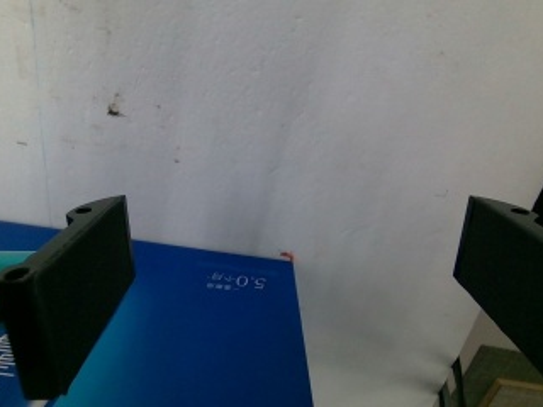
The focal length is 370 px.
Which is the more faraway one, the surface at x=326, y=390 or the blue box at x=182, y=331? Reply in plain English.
Probably the surface at x=326, y=390.
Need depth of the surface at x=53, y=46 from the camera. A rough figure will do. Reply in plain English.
It's about 0.18 m away.
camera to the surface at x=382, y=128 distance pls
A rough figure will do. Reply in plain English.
Estimated at 0.21 m.
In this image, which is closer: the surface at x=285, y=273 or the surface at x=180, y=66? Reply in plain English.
The surface at x=180, y=66 is closer.
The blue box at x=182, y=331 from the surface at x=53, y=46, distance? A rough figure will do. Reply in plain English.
Approximately 0.16 m.
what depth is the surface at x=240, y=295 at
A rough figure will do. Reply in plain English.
Maybe 0.20 m.
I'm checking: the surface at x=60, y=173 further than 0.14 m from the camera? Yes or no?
yes
